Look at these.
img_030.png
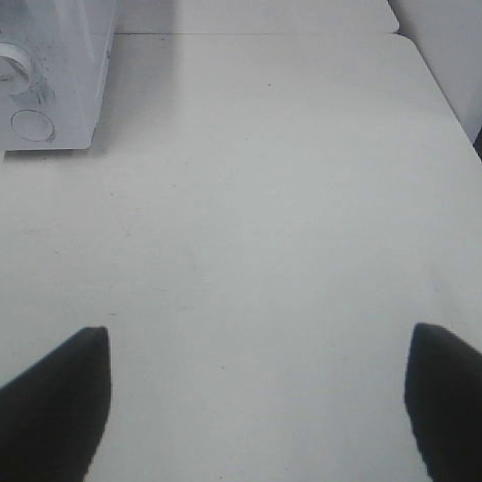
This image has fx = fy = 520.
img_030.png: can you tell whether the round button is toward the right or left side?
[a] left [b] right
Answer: a
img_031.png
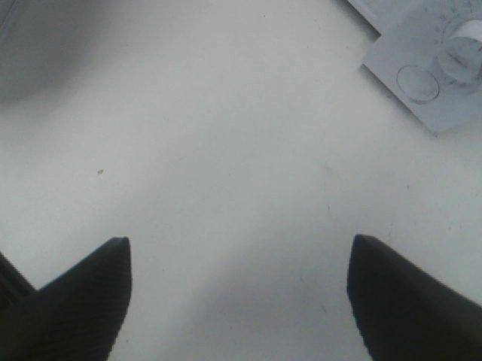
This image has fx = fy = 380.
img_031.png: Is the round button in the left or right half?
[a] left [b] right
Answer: b
